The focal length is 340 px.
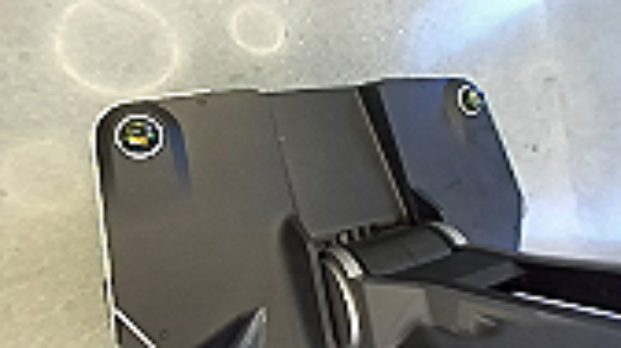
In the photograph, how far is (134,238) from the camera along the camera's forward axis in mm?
394

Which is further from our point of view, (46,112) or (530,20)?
(530,20)

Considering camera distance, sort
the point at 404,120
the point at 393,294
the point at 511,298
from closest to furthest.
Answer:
the point at 511,298 → the point at 393,294 → the point at 404,120

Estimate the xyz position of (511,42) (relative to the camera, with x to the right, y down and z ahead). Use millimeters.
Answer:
(671, -437, 1117)

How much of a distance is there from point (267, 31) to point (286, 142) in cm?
42.6

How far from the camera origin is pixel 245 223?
0.428 metres

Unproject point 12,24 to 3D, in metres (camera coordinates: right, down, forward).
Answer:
(-0.567, -0.285, 0.637)

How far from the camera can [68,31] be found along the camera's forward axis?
665 mm

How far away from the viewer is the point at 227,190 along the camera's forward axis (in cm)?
43.4

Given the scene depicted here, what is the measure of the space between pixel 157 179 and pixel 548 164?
1.199 m

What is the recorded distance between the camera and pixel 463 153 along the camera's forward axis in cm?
58.0

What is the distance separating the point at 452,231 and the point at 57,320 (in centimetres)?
69.6

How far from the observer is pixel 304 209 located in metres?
0.487

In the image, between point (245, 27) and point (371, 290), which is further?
point (245, 27)

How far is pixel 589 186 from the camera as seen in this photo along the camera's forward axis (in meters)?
1.171

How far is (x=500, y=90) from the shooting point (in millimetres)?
1074

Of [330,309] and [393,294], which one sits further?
[330,309]

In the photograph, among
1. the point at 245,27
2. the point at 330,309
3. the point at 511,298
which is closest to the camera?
the point at 511,298

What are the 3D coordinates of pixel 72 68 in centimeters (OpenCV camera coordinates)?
(-46.9, -20.7, 65.8)

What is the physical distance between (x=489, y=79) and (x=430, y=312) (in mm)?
996

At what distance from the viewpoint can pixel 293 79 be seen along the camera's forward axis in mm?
824

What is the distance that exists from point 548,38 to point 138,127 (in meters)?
1.375

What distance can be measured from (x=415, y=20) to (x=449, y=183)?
0.641m
